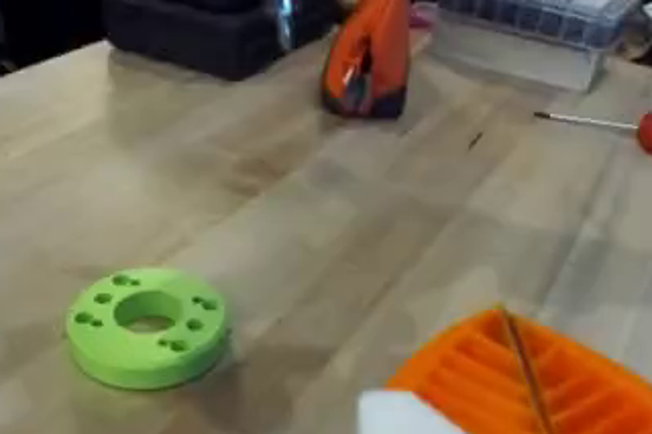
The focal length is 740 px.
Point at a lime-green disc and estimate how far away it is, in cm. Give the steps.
Position in the image: (147, 318)
Edges: (66, 329), (227, 329)
Span in the image = 227 - 66 = 161 px
Real span ≈ 8.6 cm
Distance = focal length · real span / span in the image = 740 · 8.6 / 161 = 39.5 cm
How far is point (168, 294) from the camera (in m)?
0.43
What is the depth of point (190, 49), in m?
0.74
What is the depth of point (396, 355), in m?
0.43
